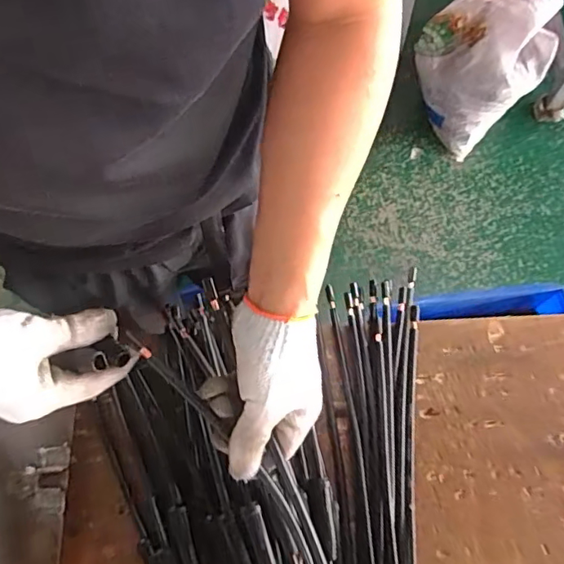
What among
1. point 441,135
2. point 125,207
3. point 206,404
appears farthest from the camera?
point 441,135

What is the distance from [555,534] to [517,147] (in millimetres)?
1313

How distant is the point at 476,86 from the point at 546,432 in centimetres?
110.1

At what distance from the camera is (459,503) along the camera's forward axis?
595mm

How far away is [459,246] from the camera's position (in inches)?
59.50

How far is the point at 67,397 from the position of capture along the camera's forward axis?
41.9cm

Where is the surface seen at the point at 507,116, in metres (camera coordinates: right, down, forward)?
(0.704, -0.529, 1.632)

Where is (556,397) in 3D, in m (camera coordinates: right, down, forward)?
(0.309, 0.125, 0.631)

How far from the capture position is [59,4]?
21.7cm

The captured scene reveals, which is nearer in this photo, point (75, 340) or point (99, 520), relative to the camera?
point (75, 340)

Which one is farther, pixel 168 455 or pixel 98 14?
pixel 168 455

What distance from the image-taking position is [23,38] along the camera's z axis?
0.227 metres

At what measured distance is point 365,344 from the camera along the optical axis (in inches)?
24.96

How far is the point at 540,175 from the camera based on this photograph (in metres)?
1.599

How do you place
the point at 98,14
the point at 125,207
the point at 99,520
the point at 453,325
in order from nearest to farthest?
1. the point at 98,14
2. the point at 125,207
3. the point at 99,520
4. the point at 453,325

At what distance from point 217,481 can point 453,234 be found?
116.6cm

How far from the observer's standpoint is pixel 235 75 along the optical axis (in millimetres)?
350

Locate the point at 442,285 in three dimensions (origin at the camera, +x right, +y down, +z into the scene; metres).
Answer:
(0.435, -0.002, 1.468)

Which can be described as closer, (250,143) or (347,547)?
(250,143)

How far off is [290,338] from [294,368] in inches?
1.04

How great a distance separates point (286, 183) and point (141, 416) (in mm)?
340

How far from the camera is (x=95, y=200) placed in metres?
0.345

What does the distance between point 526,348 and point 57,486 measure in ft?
1.795
